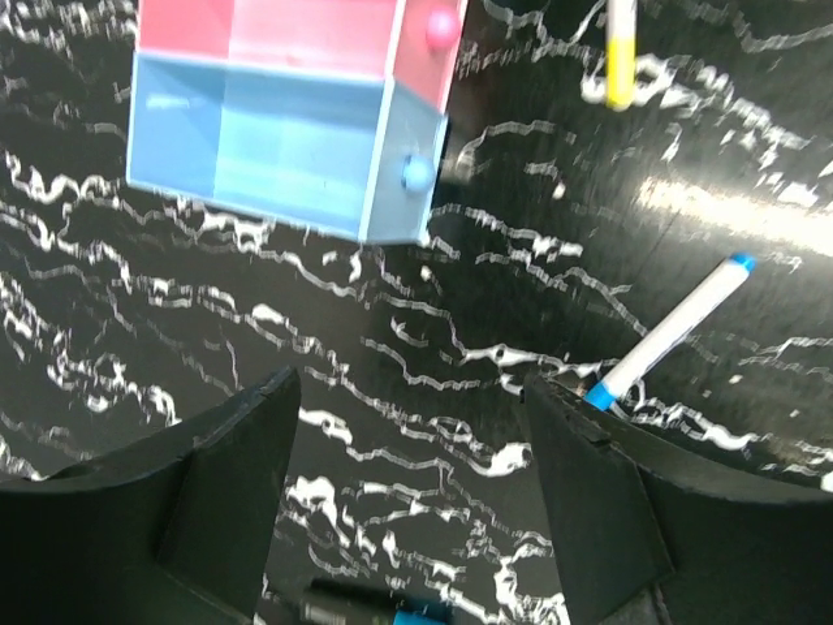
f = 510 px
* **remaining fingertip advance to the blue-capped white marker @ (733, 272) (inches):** 3.7
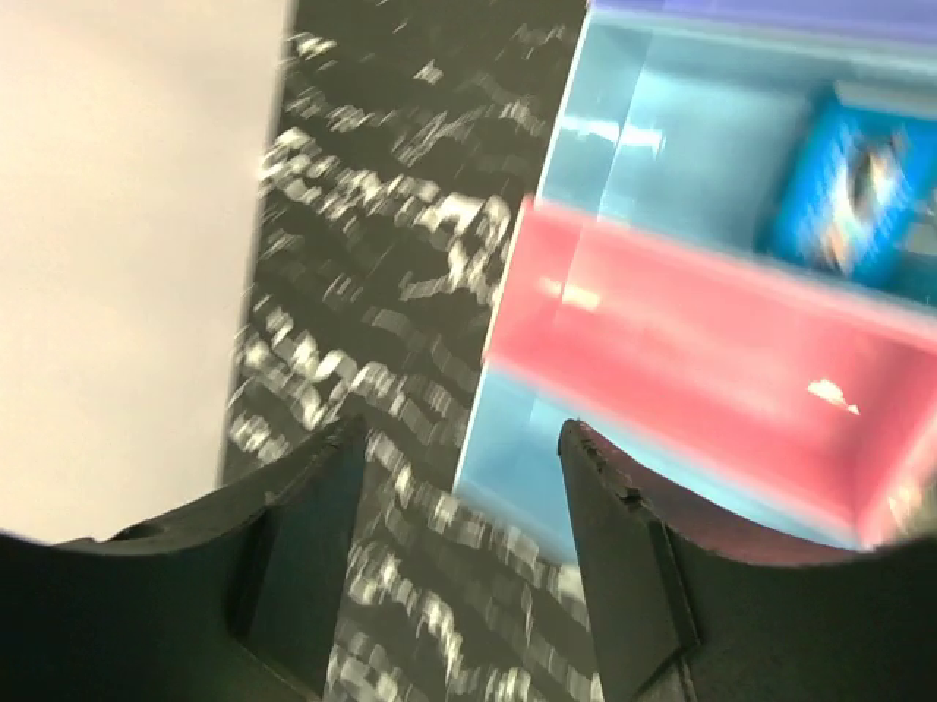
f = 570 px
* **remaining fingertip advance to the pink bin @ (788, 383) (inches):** 3.1
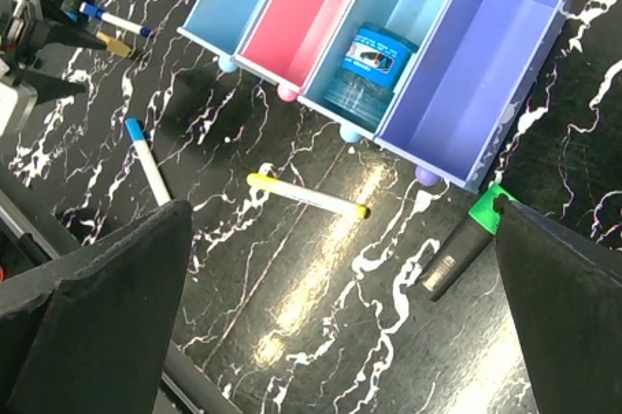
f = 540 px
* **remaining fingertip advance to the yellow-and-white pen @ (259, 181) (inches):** 8.8
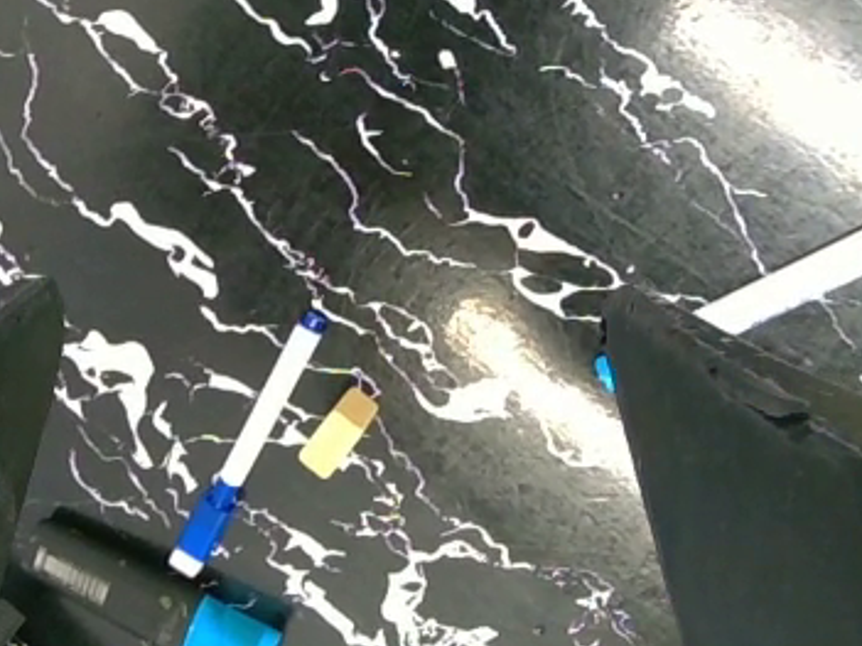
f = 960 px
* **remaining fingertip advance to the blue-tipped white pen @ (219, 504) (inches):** 2.2
